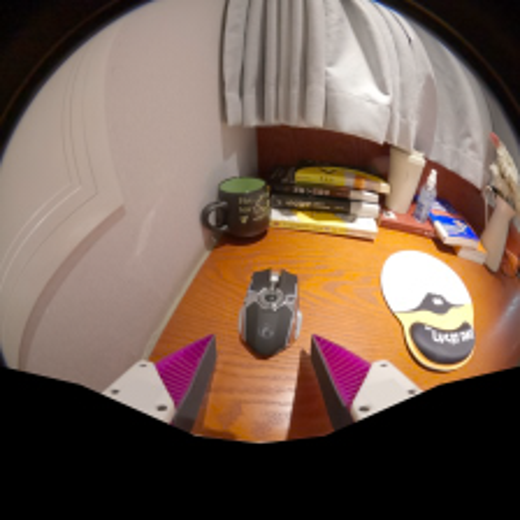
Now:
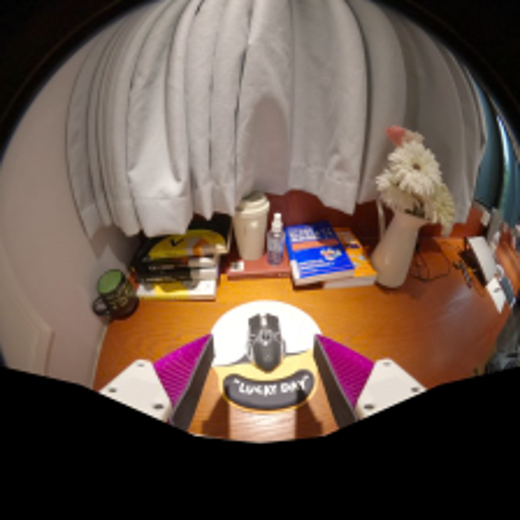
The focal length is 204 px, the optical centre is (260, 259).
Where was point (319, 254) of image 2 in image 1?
[452, 222]
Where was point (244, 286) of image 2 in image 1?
[397, 236]
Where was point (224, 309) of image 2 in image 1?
[387, 252]
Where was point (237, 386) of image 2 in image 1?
[430, 334]
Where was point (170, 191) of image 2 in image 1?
[377, 98]
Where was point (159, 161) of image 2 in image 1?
[362, 72]
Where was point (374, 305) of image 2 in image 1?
[486, 280]
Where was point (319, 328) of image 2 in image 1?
[463, 287]
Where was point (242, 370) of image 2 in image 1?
[423, 317]
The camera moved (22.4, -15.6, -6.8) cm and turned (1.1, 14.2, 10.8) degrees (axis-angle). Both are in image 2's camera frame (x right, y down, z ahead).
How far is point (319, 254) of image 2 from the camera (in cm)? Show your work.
Match in image 1: (452, 222)
Lens distortion: too large to triangulate
Depth ≈ 49.9 cm
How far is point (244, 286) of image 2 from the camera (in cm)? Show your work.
Match in image 1: (397, 236)
Lens distortion: too large to triangulate
Depth ≈ 49.7 cm
